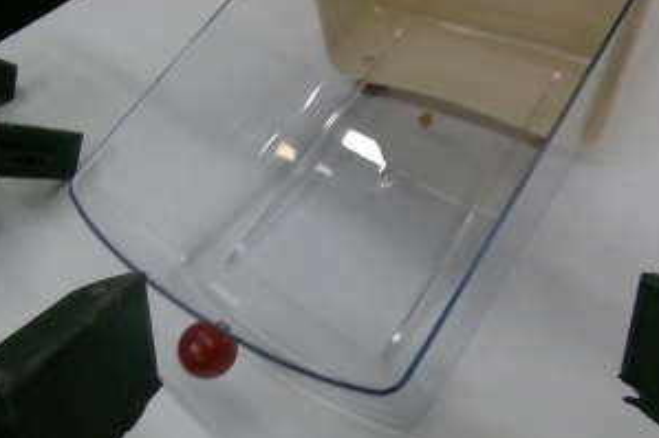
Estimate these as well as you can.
the small red knob range from camera = 6 in.
